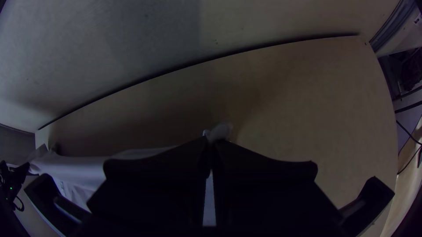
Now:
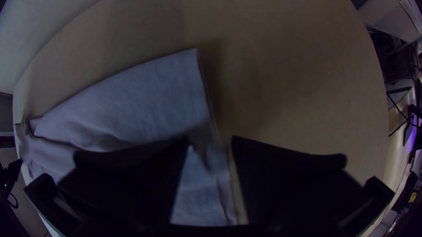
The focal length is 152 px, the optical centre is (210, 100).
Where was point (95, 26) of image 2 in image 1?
[120, 130]
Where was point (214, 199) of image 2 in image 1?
out of view
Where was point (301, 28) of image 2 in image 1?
[329, 142]
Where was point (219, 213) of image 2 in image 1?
out of view
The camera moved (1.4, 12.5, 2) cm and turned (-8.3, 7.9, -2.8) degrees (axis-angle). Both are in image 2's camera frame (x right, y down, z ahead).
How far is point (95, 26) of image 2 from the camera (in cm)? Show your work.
Same point in image 1: (120, 130)
Lens distortion: too large to triangulate
Estimated depth ≈ 16.0 cm
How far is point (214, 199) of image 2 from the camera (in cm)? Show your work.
Same point in image 1: out of view, so can't triangulate
Estimated depth ≈ 12.8 cm
